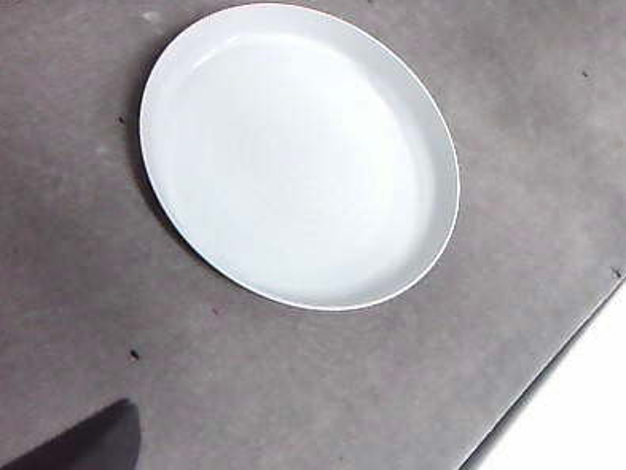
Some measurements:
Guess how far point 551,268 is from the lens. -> 46.0 centimetres.
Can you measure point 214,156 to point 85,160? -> 6.3 centimetres.
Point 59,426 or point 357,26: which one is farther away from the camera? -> Point 357,26.
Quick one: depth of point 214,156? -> 39.6 centimetres.
